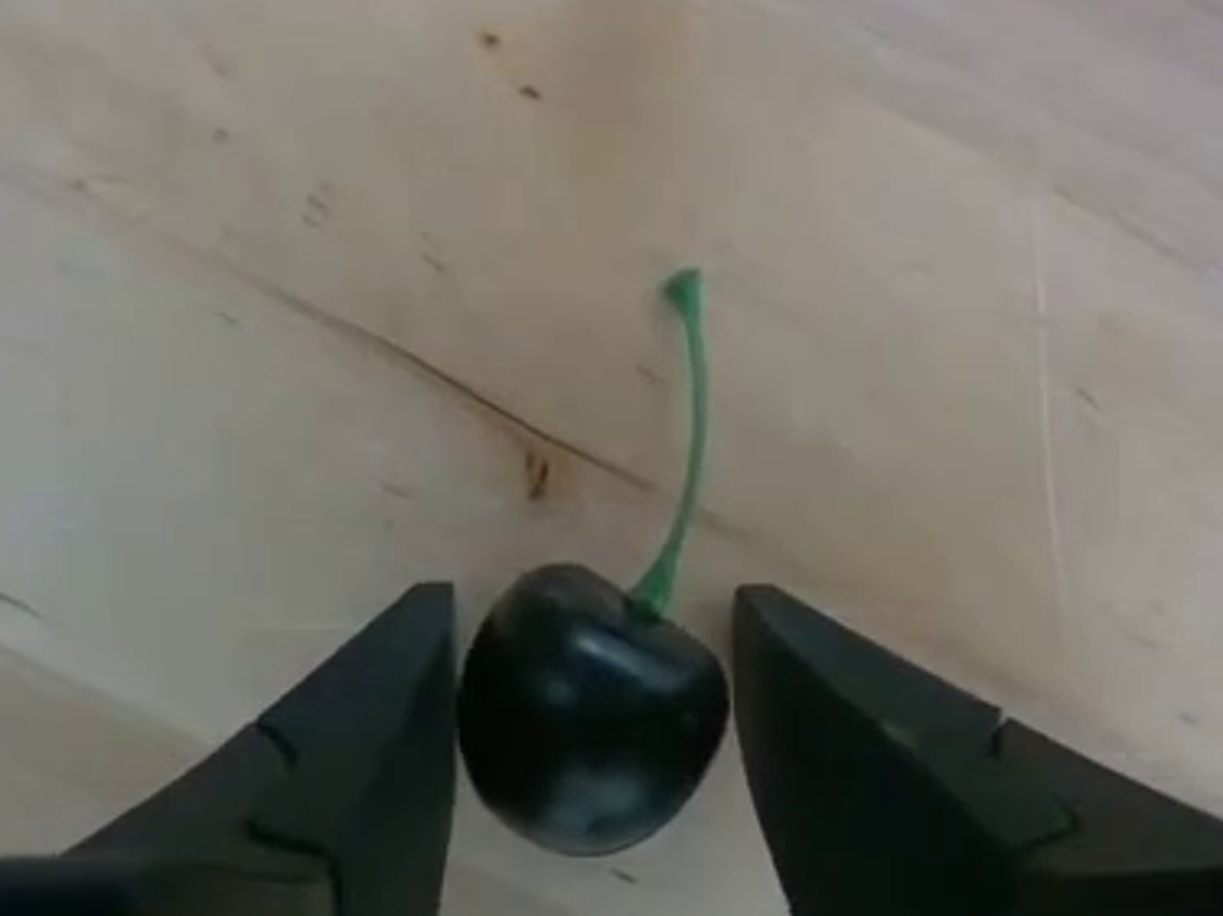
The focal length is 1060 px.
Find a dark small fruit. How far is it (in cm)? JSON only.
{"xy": [595, 686], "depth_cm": 9.3}
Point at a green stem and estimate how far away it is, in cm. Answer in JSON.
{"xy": [660, 581], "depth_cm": 10.8}
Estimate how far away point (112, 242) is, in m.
0.105
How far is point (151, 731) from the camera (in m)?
0.110
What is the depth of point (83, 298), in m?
0.106
